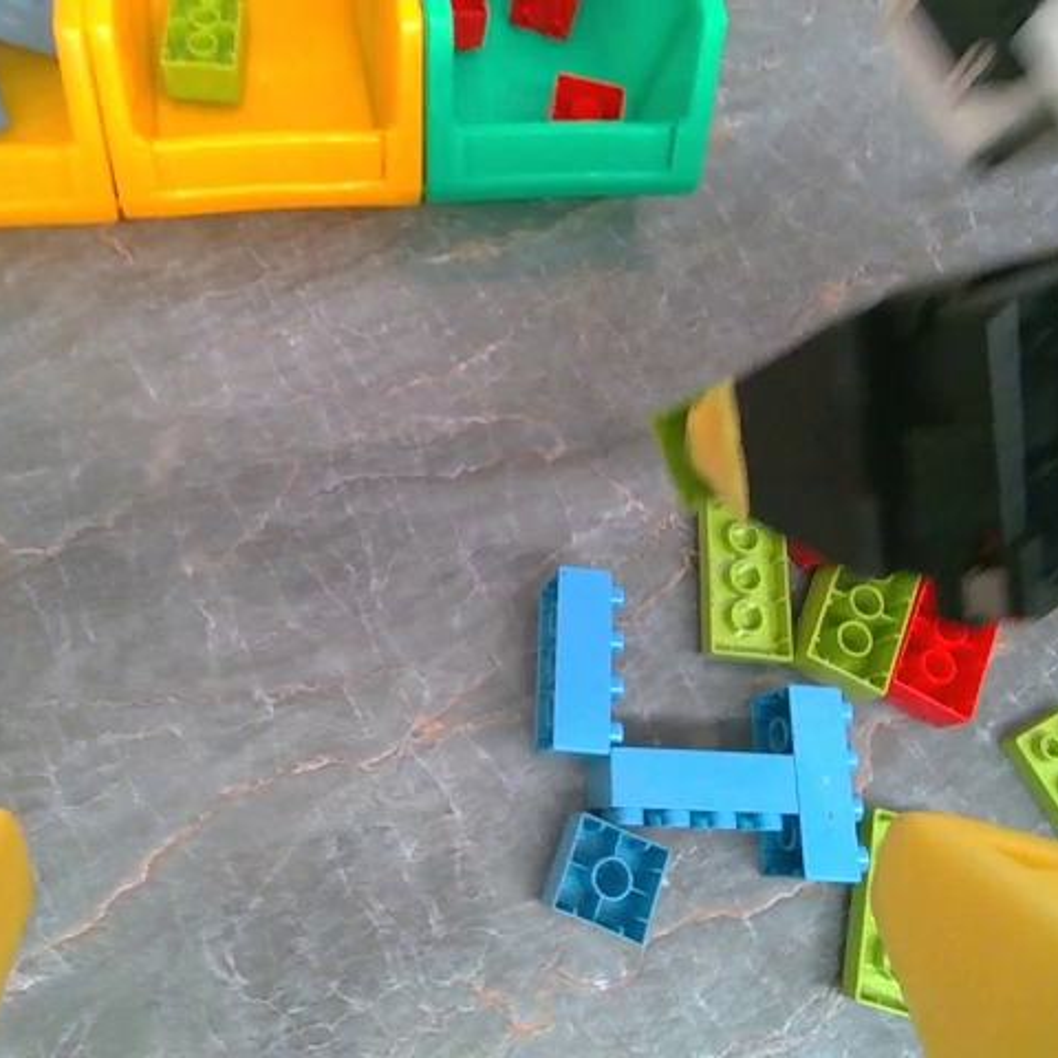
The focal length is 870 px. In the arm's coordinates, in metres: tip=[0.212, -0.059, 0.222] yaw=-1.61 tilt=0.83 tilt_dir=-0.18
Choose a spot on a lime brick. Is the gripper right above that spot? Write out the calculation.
Lime brick: at (199, 42)
Spot straight below the gripper: (364, 858)
Offset right in the picture ≈ -0.081 m
Offset up in the picture ≈ 0.335 m
Picture right, in the arm's axes = (cos(yaw), sin(yaw)) = (cos(-1.61), sin(-1.61)) = (-0.039, -0.999)
Picture up, in the arm's axes = (-sin(yaw), cos(yaw)) = (0.999, -0.039)
Move = offset right × picture right + offset up × picture up = -0.081 × (-0.039, -0.999) + 0.335 × (0.999, -0.039) = (0.338, 0.068) m
Goal = tip + move = (0.212, -0.059) + (0.338, 0.068) = (0.550, 0.009) m
Length of the move = √(0.338² + 0.068²) = 0.345 m
Lined up (within 0.02 m)? 0.345 ≥ 0.02, so no
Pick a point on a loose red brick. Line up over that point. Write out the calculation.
Loose red brick: at (940, 662)
Spot straight below the gripper: (364, 858)
Offset right in the picture ≈ 0.212 m
Offset up in the picture ≈ 0.065 m
Picture right, in the arm's axes = (cos(yaw), sin(yaw)) = (cos(-1.61), sin(-1.61)) = (-0.039, -0.999)
Picture up, in the arm's axes = (-sin(yaw), cos(yaw)) = (0.999, -0.039)
Move = offset right × picture right + offset up × picture up = 0.212 × (-0.039, -0.999) + 0.065 × (0.999, -0.039) = (0.057, -0.214) m
Goal = tip + move = (0.212, -0.059) + (0.057, -0.214) = (0.269, -0.273) m
Length of the move = √(0.057² + (-0.214)²) = 0.221 m
Lined up before moving (within 0.02 m)? 0.221 ≥ 0.02, so no
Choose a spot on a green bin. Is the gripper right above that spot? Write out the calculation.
Green bin: at (560, 157)
Spot straight below the gripper: (364, 858)
Offset right in the picture ≈ 0.073 m
Offset up in the picture ≈ 0.269 m
Picture right, in the arm's axes = (cos(yaw), sin(yaw)) = (cos(-1.61), sin(-1.61)) = (-0.039, -0.999)
Picture up, in the arm's axes = (-sin(yaw), cos(yaw)) = (0.999, -0.039)
Move = offset right × picture right + offset up × picture up = 0.073 × (-0.039, -0.999) + 0.269 × (0.999, -0.039) = (0.266, -0.083) m
Goal = tip + move = (0.212, -0.059) + (0.266, -0.083) = (0.478, -0.142) m
Length of the move = √(0.266² + (-0.083)²) = 0.279 m
Lined up (within 0.02 m)? 0.279 ≥ 0.02, so no
